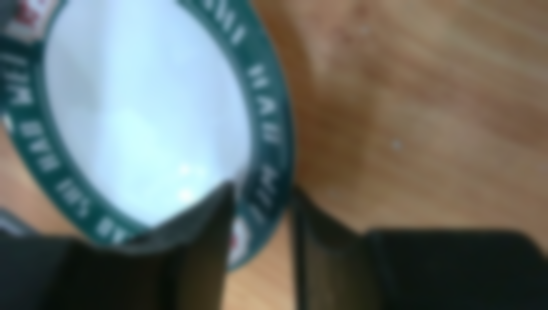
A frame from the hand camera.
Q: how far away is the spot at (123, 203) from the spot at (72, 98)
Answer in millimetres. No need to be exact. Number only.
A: 79
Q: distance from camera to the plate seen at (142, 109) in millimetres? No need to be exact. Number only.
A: 163
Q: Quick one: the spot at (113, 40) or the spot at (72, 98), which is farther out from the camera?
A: spot at (72, 98)
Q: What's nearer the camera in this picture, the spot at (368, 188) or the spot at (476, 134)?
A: spot at (476, 134)
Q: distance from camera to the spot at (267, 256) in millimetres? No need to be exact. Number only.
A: 176
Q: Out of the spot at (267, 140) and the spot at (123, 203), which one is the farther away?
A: spot at (123, 203)
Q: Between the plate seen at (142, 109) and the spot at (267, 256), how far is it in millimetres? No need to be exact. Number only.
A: 118
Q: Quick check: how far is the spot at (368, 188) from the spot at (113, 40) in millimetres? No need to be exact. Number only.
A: 156
